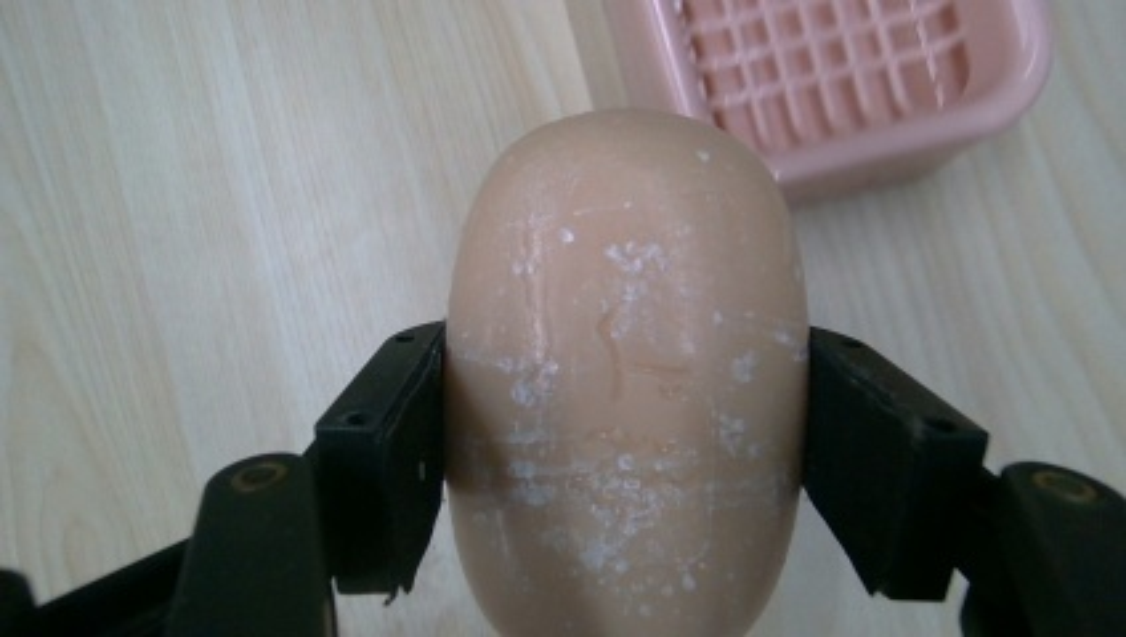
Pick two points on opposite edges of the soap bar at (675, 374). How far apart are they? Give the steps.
Real size ≈ 5.1 cm
Endpoints: (447, 374), (805, 374)
Size in pixels = 805 - 447 = 358 px
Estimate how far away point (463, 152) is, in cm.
16.0
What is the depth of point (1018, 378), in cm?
15.3
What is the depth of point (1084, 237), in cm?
15.5
